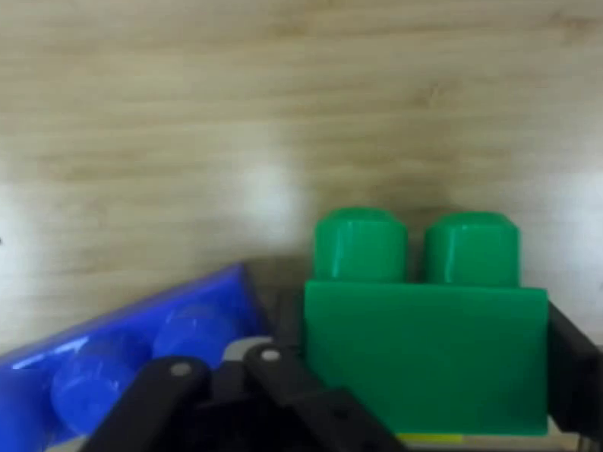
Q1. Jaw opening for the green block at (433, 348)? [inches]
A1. Approximately 2.5 inches

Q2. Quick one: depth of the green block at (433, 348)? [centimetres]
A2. Approximately 14.1 centimetres

